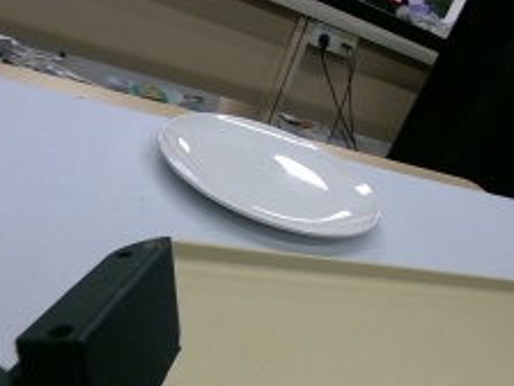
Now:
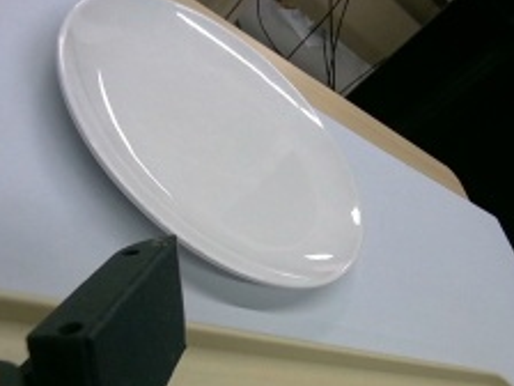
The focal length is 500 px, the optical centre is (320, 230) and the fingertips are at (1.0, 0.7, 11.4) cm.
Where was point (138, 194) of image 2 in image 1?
[230, 202]
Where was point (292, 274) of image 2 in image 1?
[336, 230]
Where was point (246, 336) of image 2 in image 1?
[319, 258]
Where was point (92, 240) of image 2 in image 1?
[212, 229]
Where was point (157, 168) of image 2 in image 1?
[236, 193]
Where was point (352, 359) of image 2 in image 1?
[394, 270]
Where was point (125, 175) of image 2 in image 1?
[222, 196]
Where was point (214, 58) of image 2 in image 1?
[250, 136]
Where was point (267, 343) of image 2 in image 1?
[328, 259]
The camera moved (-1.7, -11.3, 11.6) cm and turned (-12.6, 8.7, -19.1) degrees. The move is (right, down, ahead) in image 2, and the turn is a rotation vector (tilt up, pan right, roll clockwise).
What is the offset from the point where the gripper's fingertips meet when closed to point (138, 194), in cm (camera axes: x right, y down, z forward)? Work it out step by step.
Same point in image 1: (230, 202)
Lens distortion: small
Without the rotation = (230, 202) rotated by (12.6, -8.7, 19.1) degrees = (179, 43)
Disparity in y = 43 - 194 = -151 px
Pixels from centre = 43 - 230 = -187 px
Depth = (focal length × move down - pixels from centre × move ahead) / disparity = (500 × (-11.3) - (-187) × 11.6) / (-151) = (-5650 - (-2169.2)) / (-151) = -3480.8 / (-151) = 23.1 cm
Right of the camera = (x - centre x) × depth / focal length = (138 - 320) × 23.1 / 500 = -8.4 cm
Down from the camera = (y - centre y) × depth / focal length = (194 - 230) × 23.1 / 500 = -1.7 cm
From the fingertips = (right, down, depth) - fingertips = (-8.4, -1.7, 23.1) - (1.0, 0.7, 11.4) = (-9.4, -2.4, 11.7) cm
Would closing now pinch that exact spot? no
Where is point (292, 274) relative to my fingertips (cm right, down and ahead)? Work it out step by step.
Same point in image 1: (336, 230)
Lens distortion: small
Without the rotation = (336, 230) rotated by (12.6, -8.7, 19.1) degrees = (278, 112)
Disparity in y = 112 - 274 = -162 px
Pixels from centre = 112 - 230 = -118 px
Depth = (focal length × move down - pixels from centre × move ahead) / disparity = (500 × (-11.3) - (-118) × 11.6) / (-162) = (-5650 - (-1368.8)) / (-162) = -4281.2 / (-162) = 26.4 cm
Right of the camera = (x - centre x) × depth / focal length = (292 - 320) × 26.4 / 500 = -1.5 cm
Down from the camera = (y - centre y) × depth / focal length = (274 - 230) × 26.4 / 500 = 2.3 cm
From the fingertips = (right, down, depth) - fingertips = (-1.5, 2.3, 26.4) - (1.0, 0.7, 11.4) = (-2.5, 1.6, 15.0) cm
Would closing now pinch that exact spot? no
